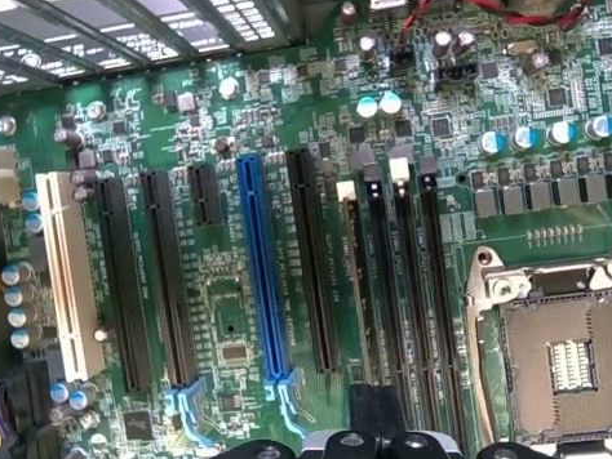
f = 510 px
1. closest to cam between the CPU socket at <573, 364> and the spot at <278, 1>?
The spot at <278, 1>
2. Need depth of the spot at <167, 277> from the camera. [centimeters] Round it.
21 centimeters
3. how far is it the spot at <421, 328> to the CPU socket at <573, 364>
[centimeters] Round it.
6 centimeters
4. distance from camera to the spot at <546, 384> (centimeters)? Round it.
20 centimeters
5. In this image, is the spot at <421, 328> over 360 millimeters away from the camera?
No
